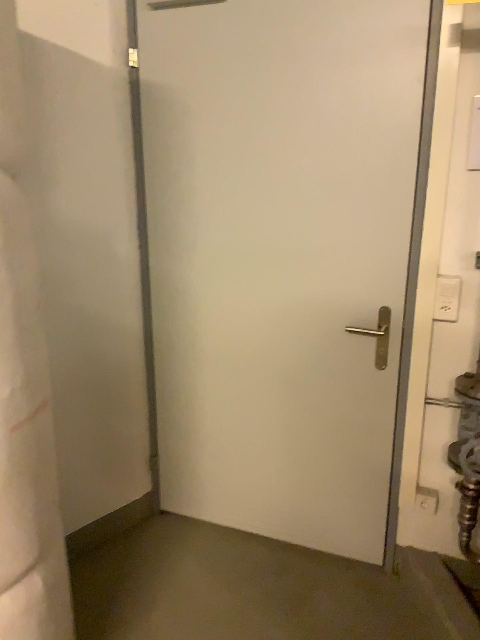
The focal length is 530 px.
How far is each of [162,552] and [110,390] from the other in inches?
27.7

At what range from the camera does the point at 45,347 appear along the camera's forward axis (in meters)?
1.79

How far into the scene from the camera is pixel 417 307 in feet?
5.75

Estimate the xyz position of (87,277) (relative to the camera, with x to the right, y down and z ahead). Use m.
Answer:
(-0.56, -0.13, 1.97)

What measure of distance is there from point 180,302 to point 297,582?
1161 millimetres

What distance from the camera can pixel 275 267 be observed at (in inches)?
76.1

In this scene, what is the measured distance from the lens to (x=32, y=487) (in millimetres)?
1240

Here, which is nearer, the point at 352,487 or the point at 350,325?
the point at 350,325

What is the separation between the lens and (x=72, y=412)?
80.0 inches

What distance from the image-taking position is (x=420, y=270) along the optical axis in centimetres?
172

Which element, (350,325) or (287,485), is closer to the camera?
(350,325)

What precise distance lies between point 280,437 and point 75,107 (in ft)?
4.66

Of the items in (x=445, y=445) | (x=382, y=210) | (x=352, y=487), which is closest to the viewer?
(x=382, y=210)

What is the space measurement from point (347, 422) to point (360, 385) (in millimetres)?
160

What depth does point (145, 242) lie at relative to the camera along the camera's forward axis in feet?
6.91

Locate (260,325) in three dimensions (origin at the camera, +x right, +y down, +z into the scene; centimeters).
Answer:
(8, 5, 201)

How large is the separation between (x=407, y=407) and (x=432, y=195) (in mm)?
727

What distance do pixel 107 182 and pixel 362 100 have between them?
3.07 feet

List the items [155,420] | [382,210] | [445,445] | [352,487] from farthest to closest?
[155,420] → [352,487] → [445,445] → [382,210]

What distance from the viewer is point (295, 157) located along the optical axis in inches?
71.1

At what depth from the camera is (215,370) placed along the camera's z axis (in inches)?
84.2

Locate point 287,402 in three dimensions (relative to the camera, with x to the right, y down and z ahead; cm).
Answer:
(19, 34, 205)

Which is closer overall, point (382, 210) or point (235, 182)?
point (382, 210)
